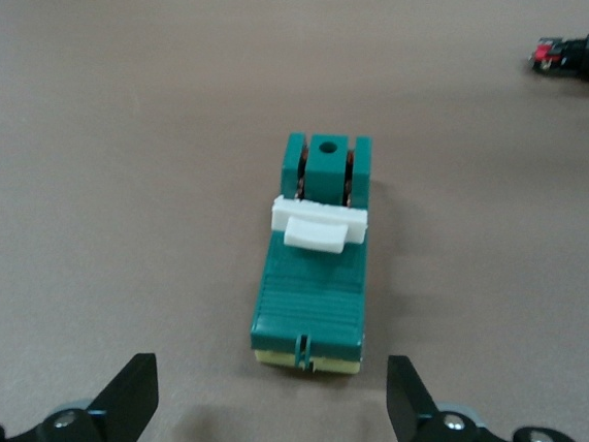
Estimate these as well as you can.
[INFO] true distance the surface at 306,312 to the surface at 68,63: 337 mm
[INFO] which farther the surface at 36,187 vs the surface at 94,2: the surface at 94,2
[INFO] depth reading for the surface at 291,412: 159 mm
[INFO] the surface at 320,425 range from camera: 155 mm
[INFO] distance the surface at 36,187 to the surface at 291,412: 212 mm
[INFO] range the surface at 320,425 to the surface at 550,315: 117 mm
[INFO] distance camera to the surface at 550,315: 181 mm
